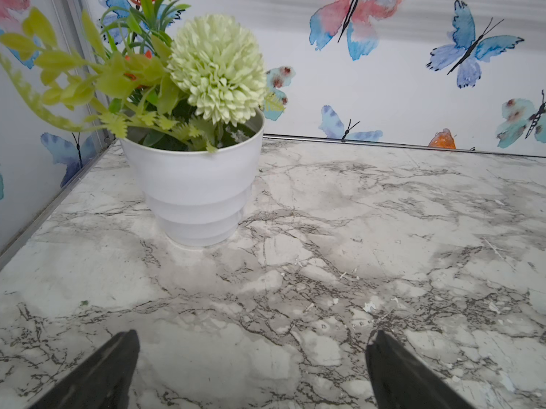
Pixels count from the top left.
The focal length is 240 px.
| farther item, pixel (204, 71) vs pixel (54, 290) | Pixel (54, 290). |
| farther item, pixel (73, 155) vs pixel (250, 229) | Pixel (73, 155). |
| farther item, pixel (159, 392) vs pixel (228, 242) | Pixel (228, 242). |
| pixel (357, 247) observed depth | 10.8 inches. |
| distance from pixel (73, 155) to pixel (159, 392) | 15.3 inches. |
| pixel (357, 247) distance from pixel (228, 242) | 5.4 inches. |
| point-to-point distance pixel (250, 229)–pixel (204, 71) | 6.5 inches. |
